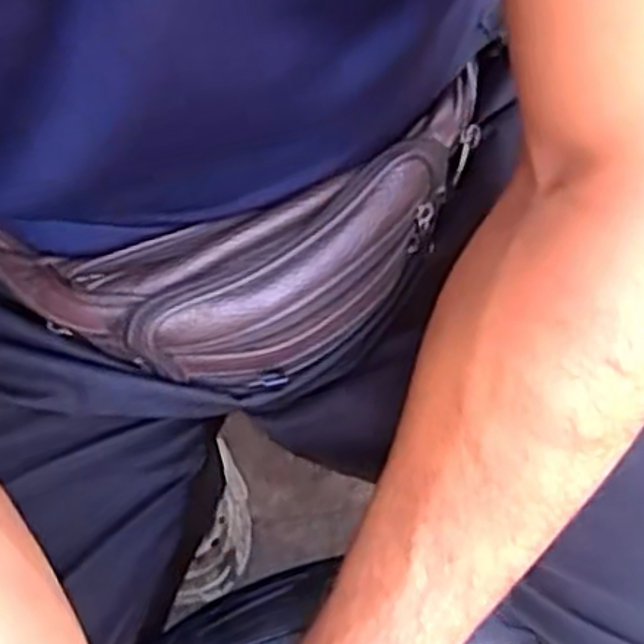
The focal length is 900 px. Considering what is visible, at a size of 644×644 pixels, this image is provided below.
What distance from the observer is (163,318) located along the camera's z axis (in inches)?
15.16

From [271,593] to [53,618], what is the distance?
0.14 meters

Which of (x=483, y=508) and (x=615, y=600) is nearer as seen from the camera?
(x=483, y=508)

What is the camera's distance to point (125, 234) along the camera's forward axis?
0.43m

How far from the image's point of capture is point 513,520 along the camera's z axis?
31.7cm

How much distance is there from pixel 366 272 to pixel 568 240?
143mm

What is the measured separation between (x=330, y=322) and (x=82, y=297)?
10.8 centimetres

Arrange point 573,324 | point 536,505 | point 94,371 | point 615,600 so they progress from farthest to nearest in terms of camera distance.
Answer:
point 94,371 → point 615,600 → point 536,505 → point 573,324

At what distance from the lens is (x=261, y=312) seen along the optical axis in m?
0.40

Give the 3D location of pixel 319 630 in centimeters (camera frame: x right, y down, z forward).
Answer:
(-0.1, 12.7, 35.9)

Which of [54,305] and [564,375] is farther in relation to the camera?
[54,305]

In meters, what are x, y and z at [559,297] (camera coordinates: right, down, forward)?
(0.076, -0.008, 0.283)

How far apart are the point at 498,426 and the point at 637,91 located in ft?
0.39

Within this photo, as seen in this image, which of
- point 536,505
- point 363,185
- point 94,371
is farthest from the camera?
point 94,371

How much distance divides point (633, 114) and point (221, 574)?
56.0 cm

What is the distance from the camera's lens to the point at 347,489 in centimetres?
78.0

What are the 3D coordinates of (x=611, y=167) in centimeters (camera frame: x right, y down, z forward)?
(8.3, -4.4, 25.7)

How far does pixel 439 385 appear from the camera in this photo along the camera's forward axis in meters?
0.33

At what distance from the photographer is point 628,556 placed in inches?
13.90

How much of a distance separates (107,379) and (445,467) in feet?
0.61

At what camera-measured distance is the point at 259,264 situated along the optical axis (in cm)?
39.0

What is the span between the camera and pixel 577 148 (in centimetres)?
27.2
